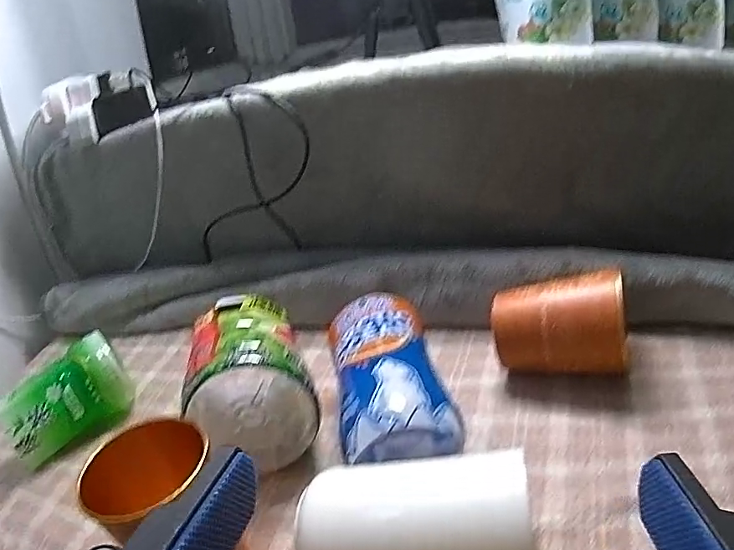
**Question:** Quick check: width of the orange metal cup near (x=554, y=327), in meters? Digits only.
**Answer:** 0.059

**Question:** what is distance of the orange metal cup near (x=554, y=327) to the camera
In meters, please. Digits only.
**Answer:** 0.311

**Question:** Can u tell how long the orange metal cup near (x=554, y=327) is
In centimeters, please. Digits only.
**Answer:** 8.3

